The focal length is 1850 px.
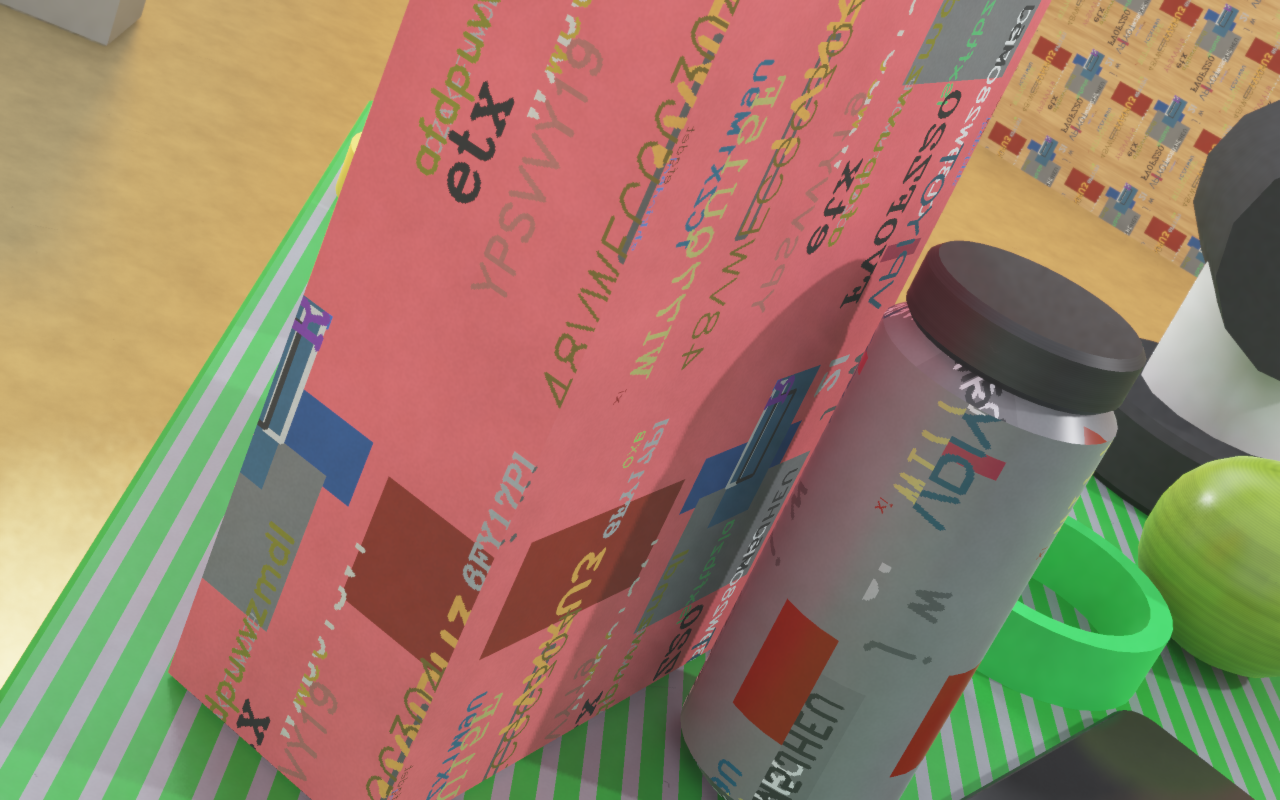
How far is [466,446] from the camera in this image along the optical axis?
365 millimetres

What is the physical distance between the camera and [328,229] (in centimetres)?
37.4

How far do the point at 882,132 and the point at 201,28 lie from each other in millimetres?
2431

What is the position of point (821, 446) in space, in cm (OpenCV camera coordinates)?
(4.3, 1.1, 44.3)

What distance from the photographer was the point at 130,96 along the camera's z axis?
237.0 centimetres

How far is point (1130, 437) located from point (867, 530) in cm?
34.6

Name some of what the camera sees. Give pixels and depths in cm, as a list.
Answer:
- jar [911, 529]: 42.0 cm

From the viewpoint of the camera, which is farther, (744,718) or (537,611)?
(744,718)

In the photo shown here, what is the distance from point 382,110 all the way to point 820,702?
17.8 centimetres

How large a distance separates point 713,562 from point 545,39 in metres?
0.18

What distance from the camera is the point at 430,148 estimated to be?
0.36 metres

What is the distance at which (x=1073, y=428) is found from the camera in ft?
1.35

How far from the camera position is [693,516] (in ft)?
1.47

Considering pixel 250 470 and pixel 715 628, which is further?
pixel 715 628

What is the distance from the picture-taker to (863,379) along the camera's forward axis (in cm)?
43.0

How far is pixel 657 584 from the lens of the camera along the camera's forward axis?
1.493ft

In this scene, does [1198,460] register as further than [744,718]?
Yes

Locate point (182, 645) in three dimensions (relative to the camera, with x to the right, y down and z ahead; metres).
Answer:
(-0.103, 0.056, 0.419)
